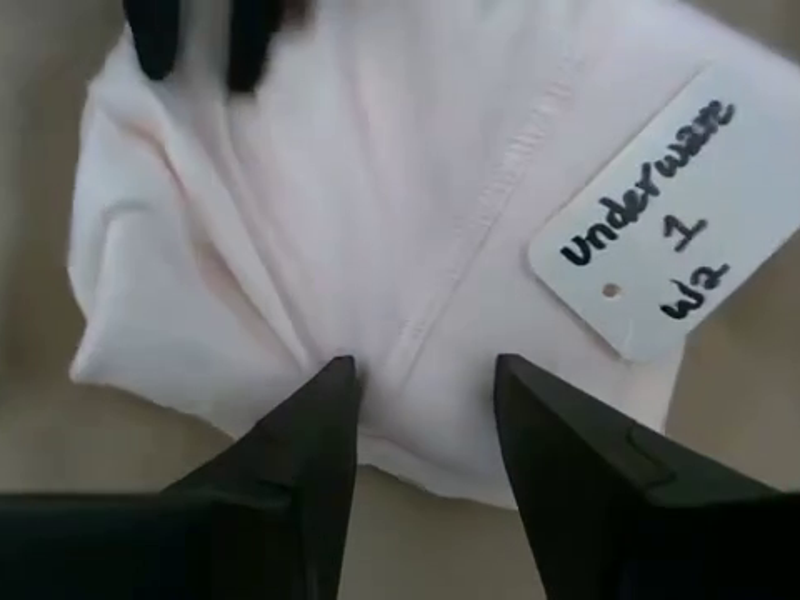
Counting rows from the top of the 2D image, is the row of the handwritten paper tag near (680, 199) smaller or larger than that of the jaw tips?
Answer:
Smaller
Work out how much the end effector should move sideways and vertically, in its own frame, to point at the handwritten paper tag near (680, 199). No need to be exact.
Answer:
0.05 m to the right, 0.04 m up
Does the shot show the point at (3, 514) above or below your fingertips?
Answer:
Below
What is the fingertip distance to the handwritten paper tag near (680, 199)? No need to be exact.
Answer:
About 0.06 m
